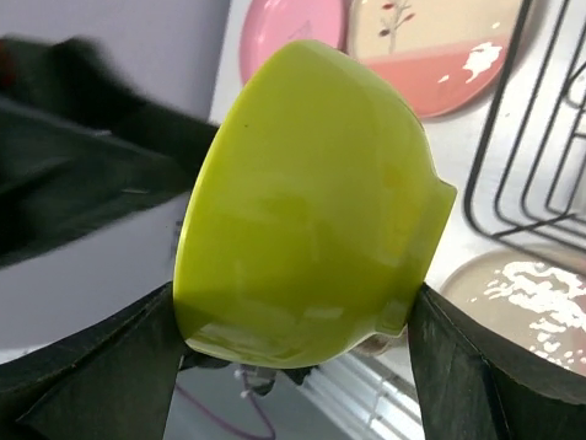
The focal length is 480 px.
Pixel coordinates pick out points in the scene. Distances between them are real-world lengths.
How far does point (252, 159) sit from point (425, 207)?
0.160 ft

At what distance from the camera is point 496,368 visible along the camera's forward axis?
3.09 inches

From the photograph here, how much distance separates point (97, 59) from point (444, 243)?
343 mm

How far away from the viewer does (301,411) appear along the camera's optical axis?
0.620 m

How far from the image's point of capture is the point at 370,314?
13.1 centimetres

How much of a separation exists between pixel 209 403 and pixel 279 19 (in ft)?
1.974

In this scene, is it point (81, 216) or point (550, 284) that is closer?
point (81, 216)

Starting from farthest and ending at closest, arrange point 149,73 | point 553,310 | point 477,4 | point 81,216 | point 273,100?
point 149,73, point 477,4, point 553,310, point 81,216, point 273,100

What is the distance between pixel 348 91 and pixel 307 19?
0.535m

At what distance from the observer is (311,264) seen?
0.119 meters

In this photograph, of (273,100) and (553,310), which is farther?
(553,310)

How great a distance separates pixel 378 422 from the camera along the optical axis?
0.524 m

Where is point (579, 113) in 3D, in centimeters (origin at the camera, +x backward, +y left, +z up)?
(-37.2, -22.7, 8.4)

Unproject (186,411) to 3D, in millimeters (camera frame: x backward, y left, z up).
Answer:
(-851, 189, -339)

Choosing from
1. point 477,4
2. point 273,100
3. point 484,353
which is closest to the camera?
point 484,353

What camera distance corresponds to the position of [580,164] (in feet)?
1.225

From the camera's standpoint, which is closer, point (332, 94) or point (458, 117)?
point (332, 94)

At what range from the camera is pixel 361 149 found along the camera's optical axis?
12.3cm

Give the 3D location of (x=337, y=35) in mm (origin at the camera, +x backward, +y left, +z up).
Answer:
(-567, -52, 216)

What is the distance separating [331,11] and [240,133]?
519 millimetres

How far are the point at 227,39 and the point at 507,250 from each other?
551 millimetres

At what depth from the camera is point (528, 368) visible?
3.12 inches

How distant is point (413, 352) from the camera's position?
0.127 m
